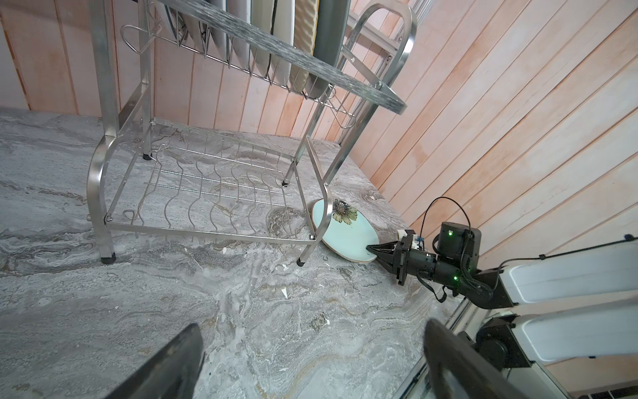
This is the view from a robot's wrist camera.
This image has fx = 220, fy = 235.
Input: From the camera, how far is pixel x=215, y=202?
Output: 47.4 cm
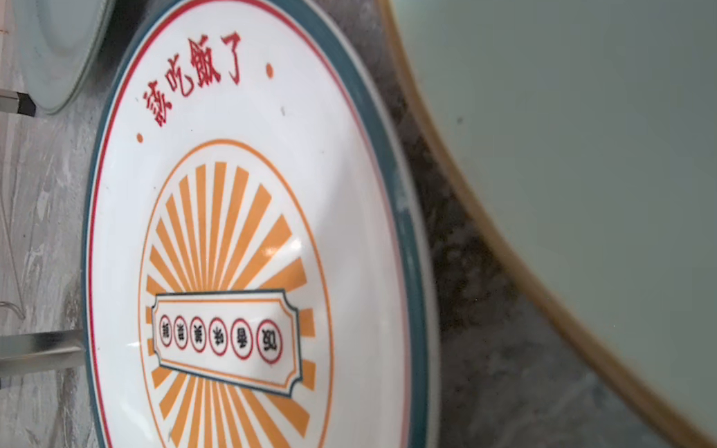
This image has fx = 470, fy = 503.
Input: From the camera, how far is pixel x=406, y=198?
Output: 8.1 cm
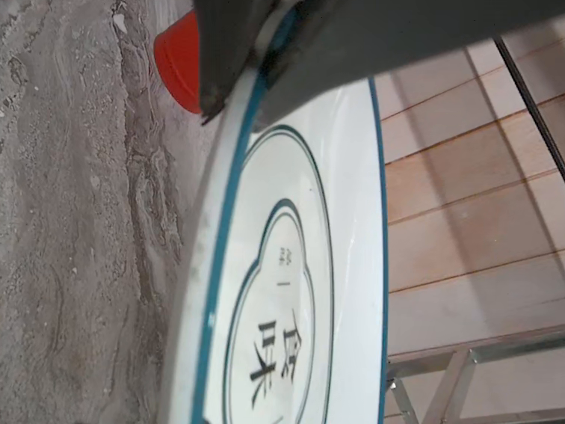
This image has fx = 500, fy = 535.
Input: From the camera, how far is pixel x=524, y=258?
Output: 63.5 cm
